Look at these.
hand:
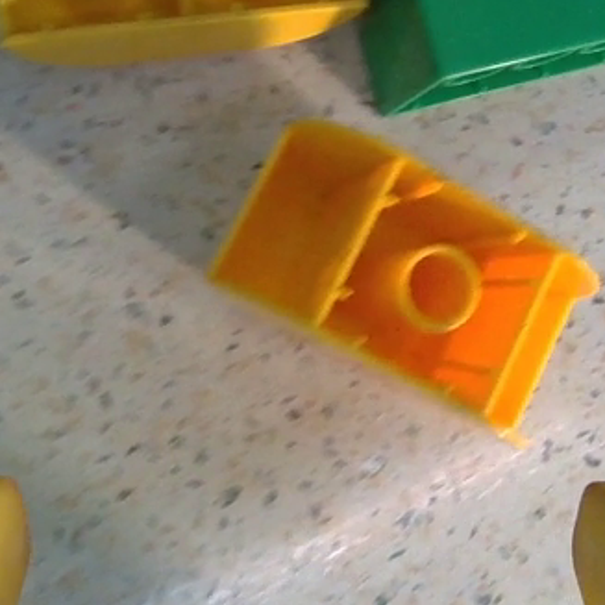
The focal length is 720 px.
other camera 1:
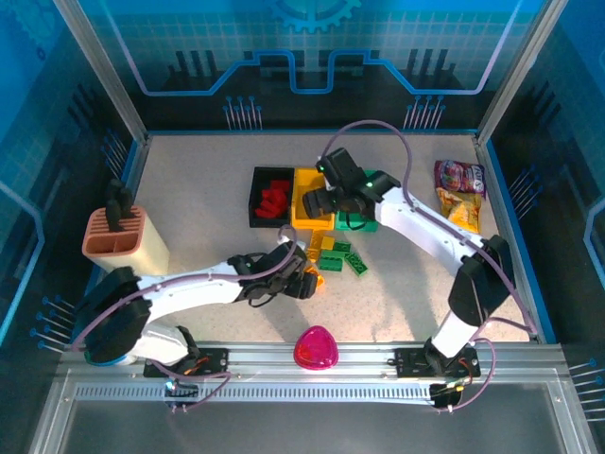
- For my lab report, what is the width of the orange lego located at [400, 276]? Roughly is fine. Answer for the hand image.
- 3 centimetres
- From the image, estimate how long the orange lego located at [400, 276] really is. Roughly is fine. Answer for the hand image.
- 6 centimetres
